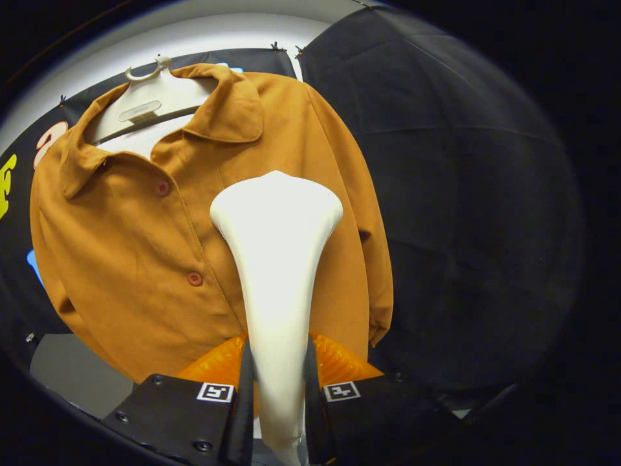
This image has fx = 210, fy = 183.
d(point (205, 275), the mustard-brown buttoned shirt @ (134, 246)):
8.3 cm
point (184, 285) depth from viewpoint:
18.1 cm
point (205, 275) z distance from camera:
18.7 cm
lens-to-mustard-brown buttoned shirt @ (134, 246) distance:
15.3 cm
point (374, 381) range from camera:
6.5 cm
